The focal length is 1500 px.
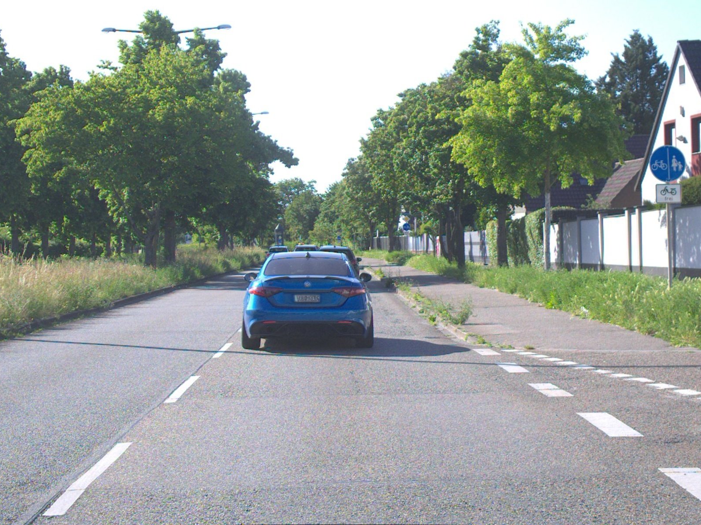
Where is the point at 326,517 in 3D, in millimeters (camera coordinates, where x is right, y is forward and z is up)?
(-132, 8133, -1375)

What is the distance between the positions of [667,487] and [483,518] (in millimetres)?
1407

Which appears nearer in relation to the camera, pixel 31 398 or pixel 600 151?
pixel 31 398

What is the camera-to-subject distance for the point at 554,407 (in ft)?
42.7

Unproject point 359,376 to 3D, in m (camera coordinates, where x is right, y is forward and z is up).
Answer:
(0.11, 16.87, -1.27)

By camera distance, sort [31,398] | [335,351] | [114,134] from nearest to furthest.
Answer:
[31,398], [335,351], [114,134]

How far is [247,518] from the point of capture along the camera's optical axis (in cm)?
811

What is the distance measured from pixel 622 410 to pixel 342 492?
4.49 m

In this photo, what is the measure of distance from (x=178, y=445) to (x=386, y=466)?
75.0 inches

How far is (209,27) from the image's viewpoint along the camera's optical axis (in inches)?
2733

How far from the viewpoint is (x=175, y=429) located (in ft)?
39.7

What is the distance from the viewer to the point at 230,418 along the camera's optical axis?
42.0 feet

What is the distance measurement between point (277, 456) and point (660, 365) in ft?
26.1

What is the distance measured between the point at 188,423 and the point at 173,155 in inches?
1868

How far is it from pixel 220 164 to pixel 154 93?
12.8ft

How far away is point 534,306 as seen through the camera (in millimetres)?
32712

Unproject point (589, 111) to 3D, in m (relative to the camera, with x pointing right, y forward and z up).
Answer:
(5.82, 36.59, 3.66)

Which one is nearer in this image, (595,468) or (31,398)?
(595,468)

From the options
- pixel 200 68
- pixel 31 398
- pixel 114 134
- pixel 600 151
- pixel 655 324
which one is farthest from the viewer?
pixel 200 68

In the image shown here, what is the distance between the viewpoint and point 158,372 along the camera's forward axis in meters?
17.8

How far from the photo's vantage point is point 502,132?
3842 centimetres

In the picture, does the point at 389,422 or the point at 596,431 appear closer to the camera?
the point at 596,431

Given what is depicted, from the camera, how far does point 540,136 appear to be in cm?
3818
